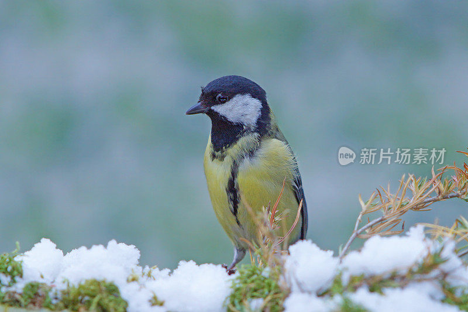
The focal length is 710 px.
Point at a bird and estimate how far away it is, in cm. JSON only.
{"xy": [248, 161], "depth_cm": 30.2}
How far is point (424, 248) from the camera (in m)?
0.171
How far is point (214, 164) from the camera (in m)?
0.309
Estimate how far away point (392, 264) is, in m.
0.170
